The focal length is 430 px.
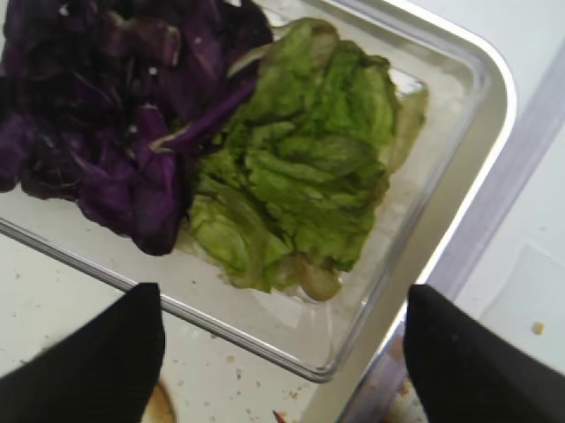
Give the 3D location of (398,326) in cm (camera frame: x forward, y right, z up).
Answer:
(21.9, 5.7, -6.5)

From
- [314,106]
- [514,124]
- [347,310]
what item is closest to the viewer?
[314,106]

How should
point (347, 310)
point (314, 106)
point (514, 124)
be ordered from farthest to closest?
1. point (347, 310)
2. point (514, 124)
3. point (314, 106)

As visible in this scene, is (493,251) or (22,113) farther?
(493,251)

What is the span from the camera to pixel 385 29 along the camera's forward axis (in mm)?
189

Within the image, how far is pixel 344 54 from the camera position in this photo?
17.8 cm

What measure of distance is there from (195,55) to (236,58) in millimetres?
17

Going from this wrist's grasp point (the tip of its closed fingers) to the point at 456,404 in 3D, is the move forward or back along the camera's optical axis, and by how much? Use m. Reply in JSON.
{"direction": "back", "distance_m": 0.031}

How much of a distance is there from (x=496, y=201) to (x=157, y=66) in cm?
16.6

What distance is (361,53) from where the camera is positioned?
0.18m

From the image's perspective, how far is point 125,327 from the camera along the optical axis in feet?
0.31

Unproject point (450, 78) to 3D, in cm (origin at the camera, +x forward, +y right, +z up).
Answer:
(19.2, 7.3, 5.3)

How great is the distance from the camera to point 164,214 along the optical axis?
19.9cm

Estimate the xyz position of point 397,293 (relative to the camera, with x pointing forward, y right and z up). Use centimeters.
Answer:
(21.5, 5.6, -4.8)

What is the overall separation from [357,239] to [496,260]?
7.9 centimetres

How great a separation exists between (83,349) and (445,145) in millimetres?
169

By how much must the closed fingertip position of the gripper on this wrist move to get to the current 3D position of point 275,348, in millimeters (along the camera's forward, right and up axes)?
(109, -5, -46)

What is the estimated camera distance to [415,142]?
0.647 feet

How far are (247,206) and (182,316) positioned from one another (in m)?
0.08

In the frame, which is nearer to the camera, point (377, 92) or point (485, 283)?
point (377, 92)

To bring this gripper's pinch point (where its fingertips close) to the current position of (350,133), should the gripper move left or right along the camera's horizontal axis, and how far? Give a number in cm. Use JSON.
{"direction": "right", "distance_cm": 2.7}

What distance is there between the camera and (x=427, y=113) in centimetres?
19.5

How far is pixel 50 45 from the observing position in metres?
0.18

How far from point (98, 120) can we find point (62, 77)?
0.02 m

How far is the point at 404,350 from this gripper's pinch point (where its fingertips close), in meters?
0.04

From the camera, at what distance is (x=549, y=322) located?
0.21m

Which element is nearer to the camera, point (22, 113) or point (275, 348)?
point (22, 113)
